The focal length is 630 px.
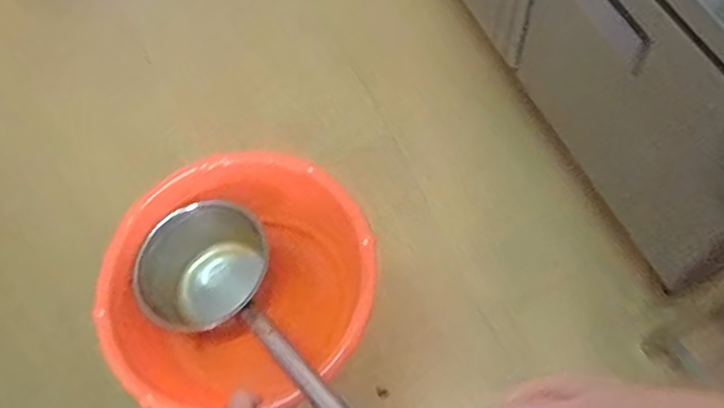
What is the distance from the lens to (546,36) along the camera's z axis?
1.342 metres

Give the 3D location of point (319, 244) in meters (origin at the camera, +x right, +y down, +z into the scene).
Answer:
(-0.052, 0.050, 0.789)

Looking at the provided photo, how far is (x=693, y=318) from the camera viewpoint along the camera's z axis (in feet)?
4.220

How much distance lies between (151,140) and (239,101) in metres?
0.285

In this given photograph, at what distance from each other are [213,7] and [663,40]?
143.5cm

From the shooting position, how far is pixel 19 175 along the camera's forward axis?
5.809ft

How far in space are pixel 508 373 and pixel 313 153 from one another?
0.817 meters

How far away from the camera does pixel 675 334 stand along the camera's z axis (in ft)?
4.264

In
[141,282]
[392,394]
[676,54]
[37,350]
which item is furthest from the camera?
[37,350]

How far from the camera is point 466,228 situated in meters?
1.542

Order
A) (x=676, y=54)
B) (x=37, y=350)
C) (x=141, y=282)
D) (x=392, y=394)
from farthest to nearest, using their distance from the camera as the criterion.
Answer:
(x=37, y=350) > (x=392, y=394) > (x=676, y=54) > (x=141, y=282)

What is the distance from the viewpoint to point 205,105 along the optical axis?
195.4 cm

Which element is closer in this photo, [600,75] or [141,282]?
[141,282]

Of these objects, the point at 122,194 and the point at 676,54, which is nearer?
the point at 676,54

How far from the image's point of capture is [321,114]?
1.876 m

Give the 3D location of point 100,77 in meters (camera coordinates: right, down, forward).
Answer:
(-0.782, -0.377, 1.926)

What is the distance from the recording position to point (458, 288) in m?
1.502

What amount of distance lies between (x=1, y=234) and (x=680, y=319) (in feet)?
5.472

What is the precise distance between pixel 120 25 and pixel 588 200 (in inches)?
58.74

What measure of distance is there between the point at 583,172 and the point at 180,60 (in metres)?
1.248

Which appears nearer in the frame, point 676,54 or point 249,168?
point 249,168

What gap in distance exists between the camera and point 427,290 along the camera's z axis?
1.508m

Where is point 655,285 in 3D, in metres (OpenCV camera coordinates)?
(0.634, 0.175, 1.349)
